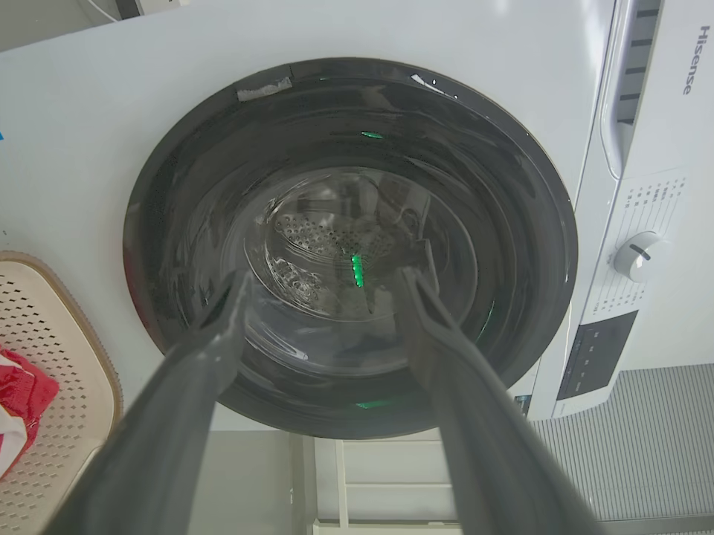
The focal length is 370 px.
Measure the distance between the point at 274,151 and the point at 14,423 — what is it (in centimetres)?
46.3

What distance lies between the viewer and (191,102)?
1.108 feet

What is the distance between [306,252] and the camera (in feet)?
1.584

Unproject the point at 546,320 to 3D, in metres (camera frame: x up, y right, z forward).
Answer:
(-0.062, 0.219, 0.437)

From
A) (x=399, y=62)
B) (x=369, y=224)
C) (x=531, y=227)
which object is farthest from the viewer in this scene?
(x=369, y=224)

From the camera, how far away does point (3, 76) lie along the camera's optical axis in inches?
12.83

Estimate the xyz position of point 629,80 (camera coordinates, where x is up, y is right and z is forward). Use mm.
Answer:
(171, 249, 333)

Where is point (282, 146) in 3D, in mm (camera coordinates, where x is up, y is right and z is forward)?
(118, -72, 344)

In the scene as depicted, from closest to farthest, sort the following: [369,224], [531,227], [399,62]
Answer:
[399,62]
[531,227]
[369,224]

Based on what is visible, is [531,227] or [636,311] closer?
[531,227]

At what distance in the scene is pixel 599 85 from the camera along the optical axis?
1.094 feet

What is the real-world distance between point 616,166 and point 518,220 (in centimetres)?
11.4

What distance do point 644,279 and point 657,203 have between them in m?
0.099

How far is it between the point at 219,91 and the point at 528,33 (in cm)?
27.3

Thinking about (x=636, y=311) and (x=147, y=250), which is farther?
(x=636, y=311)

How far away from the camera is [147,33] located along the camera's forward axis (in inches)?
12.11

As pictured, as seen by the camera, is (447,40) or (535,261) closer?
(447,40)

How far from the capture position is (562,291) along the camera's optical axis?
419 mm

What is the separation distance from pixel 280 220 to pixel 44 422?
1.504 feet

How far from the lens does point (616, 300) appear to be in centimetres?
49.6

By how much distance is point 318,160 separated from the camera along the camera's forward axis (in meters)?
0.363

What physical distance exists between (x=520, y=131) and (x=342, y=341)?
360 mm

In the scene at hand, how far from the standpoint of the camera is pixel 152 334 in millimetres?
456
